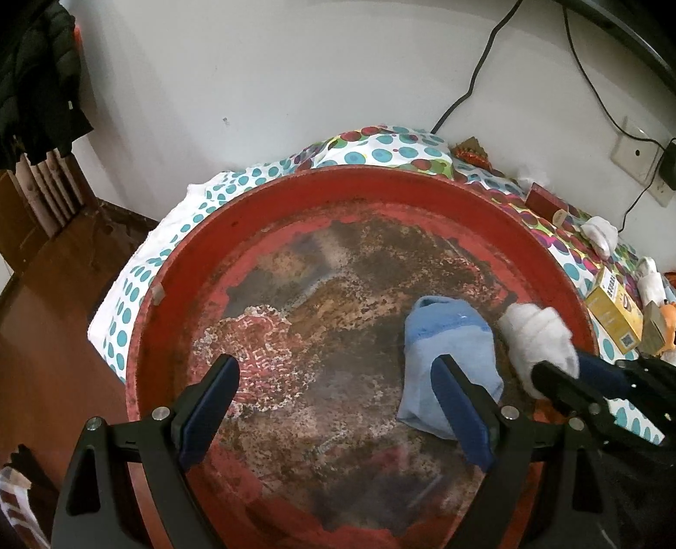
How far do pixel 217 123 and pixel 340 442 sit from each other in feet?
2.169

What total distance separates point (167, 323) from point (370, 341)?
139 mm

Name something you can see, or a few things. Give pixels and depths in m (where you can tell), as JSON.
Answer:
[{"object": "rolled white sock", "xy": [537, 337], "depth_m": 0.123}, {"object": "large round red tray", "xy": [172, 289], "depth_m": 0.160}, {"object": "socket", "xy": [639, 160]}, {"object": "rolled blue sock", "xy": [453, 350]}]

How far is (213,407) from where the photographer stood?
0.254ft

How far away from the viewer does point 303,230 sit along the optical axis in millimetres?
237

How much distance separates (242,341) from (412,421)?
119mm

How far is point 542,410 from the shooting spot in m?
0.129

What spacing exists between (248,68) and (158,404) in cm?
55.2

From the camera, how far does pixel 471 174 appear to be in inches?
12.56

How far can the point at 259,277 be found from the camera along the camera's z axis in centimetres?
20.2

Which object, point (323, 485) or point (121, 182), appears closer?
point (323, 485)

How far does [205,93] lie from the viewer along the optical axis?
0.455 m

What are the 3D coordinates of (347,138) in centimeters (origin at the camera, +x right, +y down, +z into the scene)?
(1.3, -18.6, 33.1)

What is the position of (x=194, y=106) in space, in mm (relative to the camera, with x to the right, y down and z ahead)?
(-351, -421, 492)

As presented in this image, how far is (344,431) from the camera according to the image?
13.3 centimetres

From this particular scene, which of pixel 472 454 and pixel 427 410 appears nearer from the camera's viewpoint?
pixel 472 454

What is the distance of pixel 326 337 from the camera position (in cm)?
17.2

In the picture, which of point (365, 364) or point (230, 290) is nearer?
point (365, 364)
